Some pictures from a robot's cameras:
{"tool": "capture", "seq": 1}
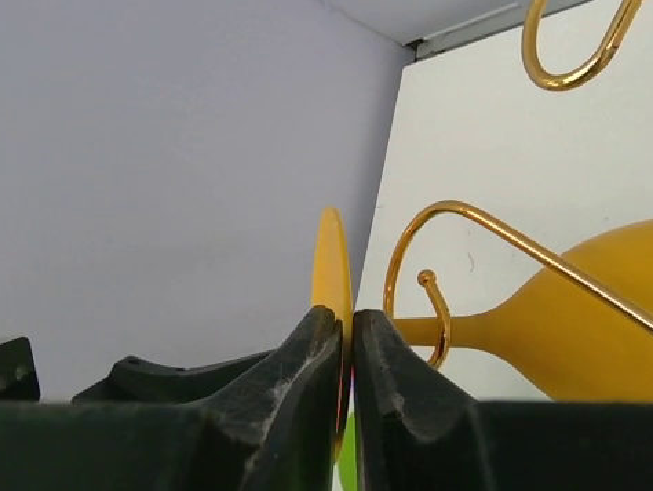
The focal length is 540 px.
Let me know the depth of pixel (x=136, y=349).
65.0 cm
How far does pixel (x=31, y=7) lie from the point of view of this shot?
56.7 cm
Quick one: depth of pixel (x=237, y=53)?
68.6 cm
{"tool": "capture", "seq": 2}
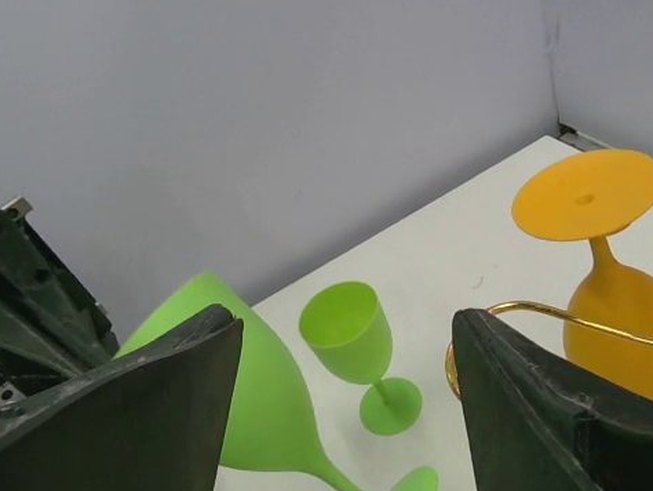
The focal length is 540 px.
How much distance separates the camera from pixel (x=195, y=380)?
11.0 cm
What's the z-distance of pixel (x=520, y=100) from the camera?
86.7 cm
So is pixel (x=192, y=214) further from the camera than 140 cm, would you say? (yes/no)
No
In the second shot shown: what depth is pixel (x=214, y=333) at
12.3 cm
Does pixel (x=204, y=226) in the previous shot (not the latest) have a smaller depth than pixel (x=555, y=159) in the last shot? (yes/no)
Yes
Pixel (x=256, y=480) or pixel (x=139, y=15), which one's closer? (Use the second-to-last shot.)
Pixel (x=256, y=480)
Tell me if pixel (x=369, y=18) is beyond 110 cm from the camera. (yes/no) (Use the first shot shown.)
No
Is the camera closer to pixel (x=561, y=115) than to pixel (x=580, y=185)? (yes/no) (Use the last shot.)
No
